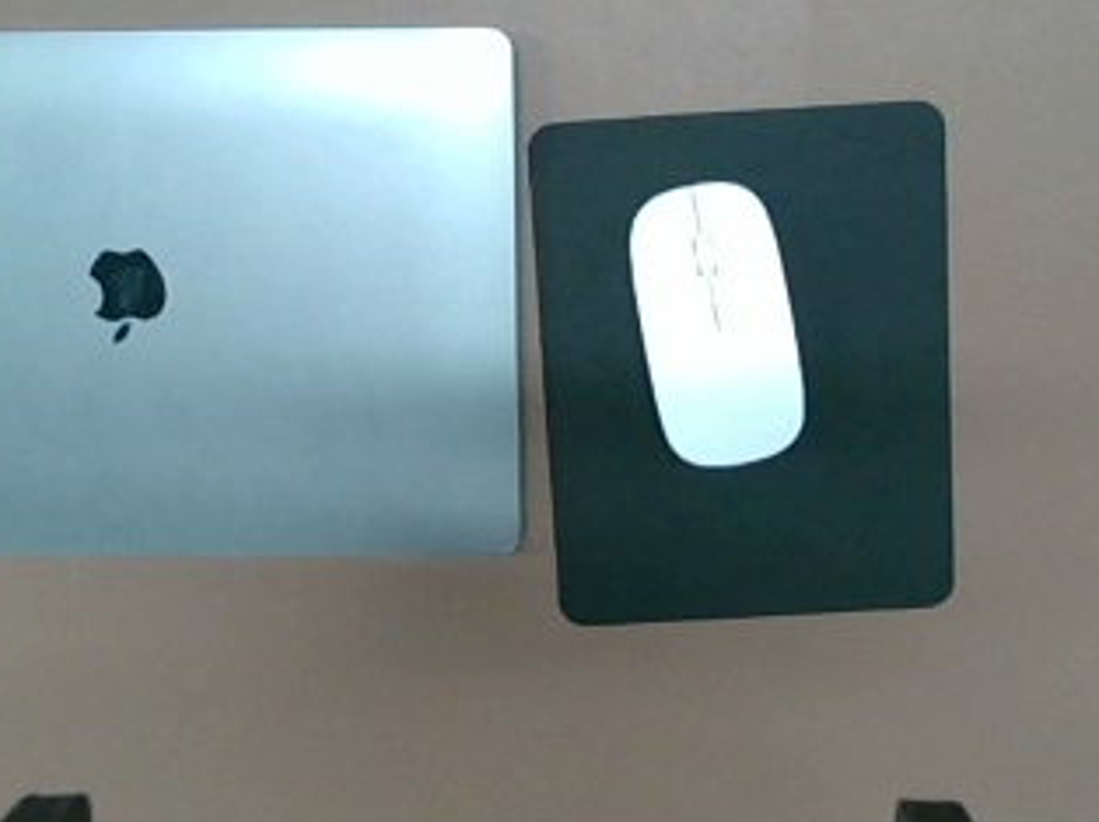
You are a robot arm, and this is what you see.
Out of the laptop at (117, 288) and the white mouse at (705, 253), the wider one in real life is the laptop.
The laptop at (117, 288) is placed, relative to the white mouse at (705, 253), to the left in this shot.
